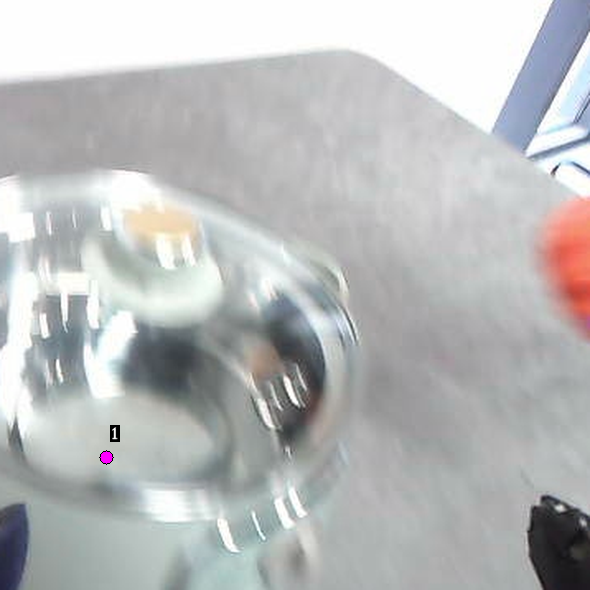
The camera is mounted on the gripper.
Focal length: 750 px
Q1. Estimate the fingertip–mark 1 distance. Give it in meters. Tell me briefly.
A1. It's 0.373 m.

